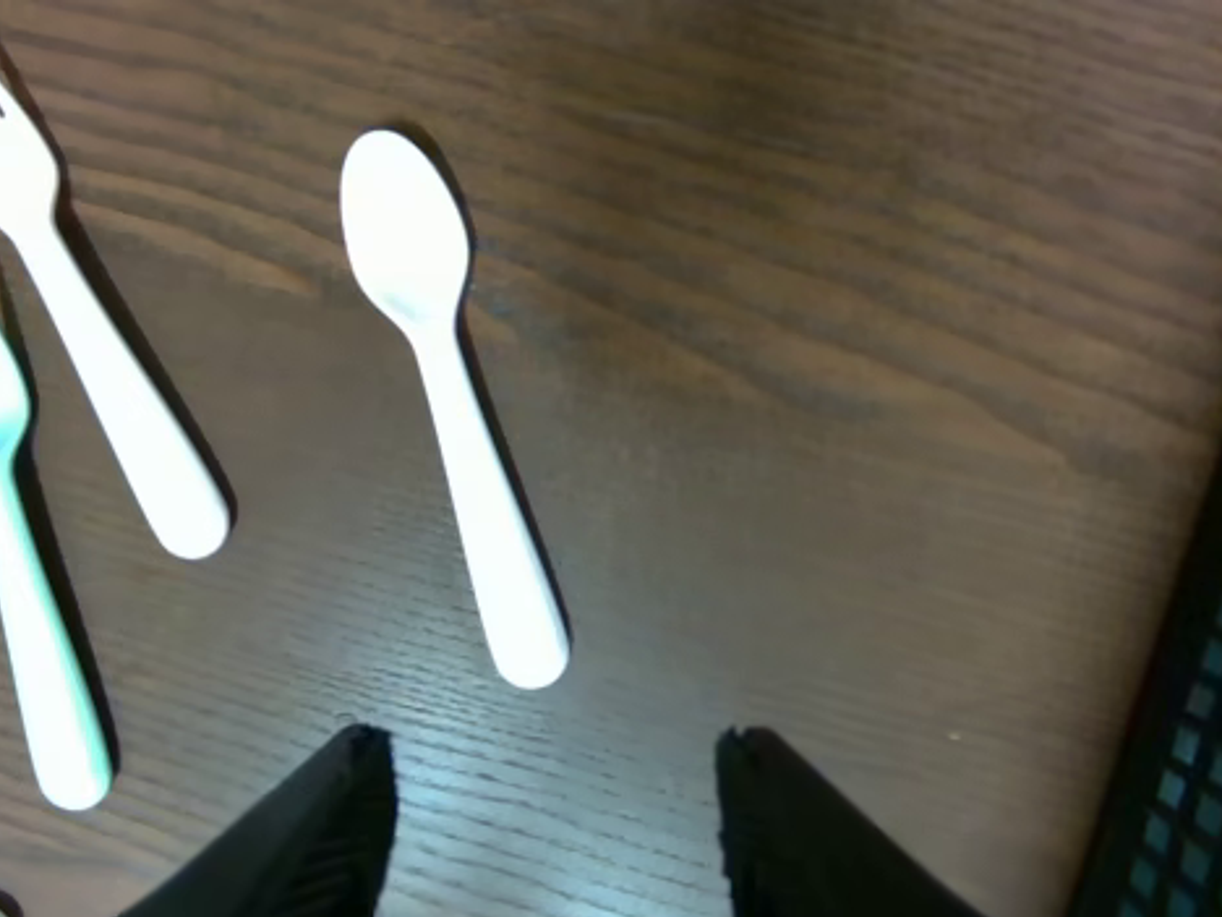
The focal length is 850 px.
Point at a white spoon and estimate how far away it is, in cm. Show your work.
Position in the image: (403, 225)
Opposite edges: (380, 132), (518, 685)
Size in pixels = sqrt((518 - 380)**2 + (685 - 132)**2) = 570 px
Actual size ~ 16.0 cm
Distance = focal length * actual size / size in pixels = 850 * 16.0 / 570 = 23.9 cm
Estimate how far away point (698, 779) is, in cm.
25.0
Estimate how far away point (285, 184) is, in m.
0.243
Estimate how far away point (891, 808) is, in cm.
24.9
